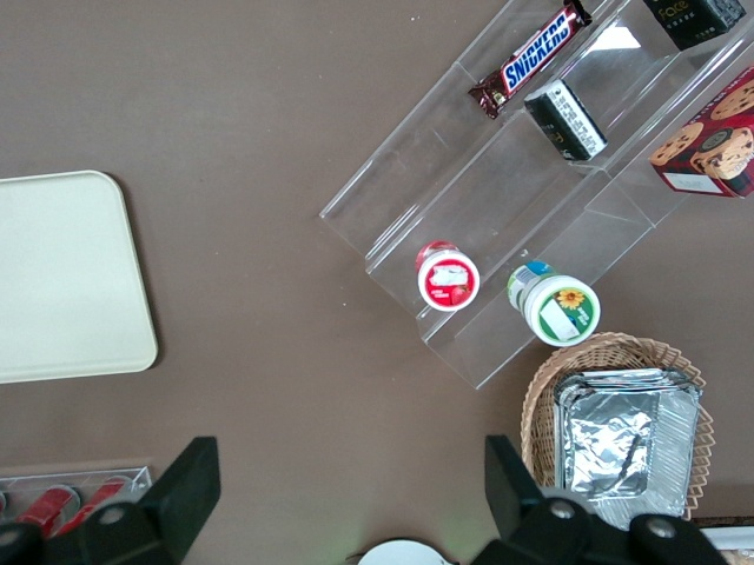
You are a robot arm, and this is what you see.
Gripper pointing at the red lid at <448, 277> with under 4 centimetres of offset from its axis? no
Estimate how far the green gum at <556, 308> sits to the left or right of the gripper tips. Answer in cm. My estimate is 14.3 centimetres right.
Find how much the green gum at <556, 308> is above or below the end effector axis, per the wrist camera. Answer in cm. Jog 0.9 centimetres up.
Say the depth of the green gum at <556, 308>. Answer in cm. I'd estimate 34.8 centimetres.
